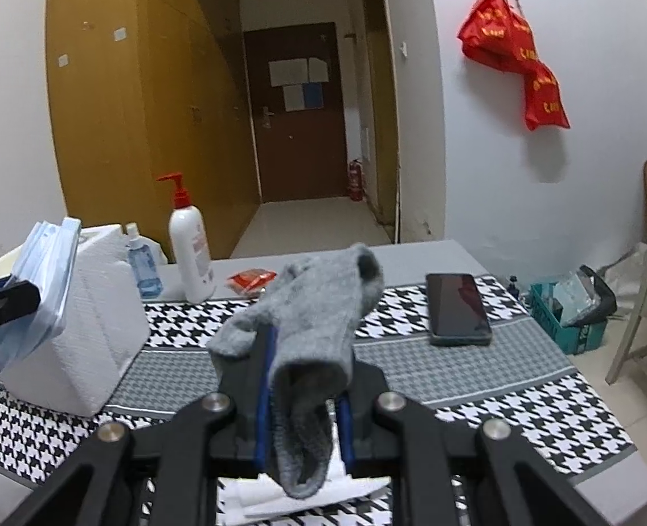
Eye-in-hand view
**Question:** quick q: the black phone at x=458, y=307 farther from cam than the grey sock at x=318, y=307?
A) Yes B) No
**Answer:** A) Yes

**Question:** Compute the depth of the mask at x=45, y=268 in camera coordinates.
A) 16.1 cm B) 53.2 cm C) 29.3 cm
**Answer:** A) 16.1 cm

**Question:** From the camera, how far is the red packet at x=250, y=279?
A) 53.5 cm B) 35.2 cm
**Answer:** A) 53.5 cm

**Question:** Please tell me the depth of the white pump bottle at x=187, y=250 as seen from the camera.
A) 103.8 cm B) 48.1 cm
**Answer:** B) 48.1 cm

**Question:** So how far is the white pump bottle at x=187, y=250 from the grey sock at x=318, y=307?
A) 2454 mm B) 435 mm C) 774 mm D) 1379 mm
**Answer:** B) 435 mm

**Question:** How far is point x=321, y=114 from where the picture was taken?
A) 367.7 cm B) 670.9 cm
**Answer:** A) 367.7 cm

